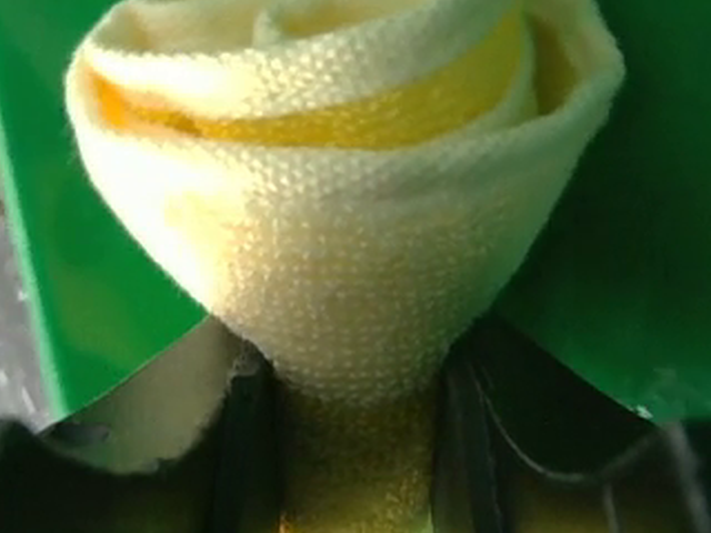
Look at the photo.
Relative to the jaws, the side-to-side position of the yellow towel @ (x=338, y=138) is 0.001m left.
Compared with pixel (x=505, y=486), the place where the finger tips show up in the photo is higher.
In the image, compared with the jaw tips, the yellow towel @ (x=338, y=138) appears higher.
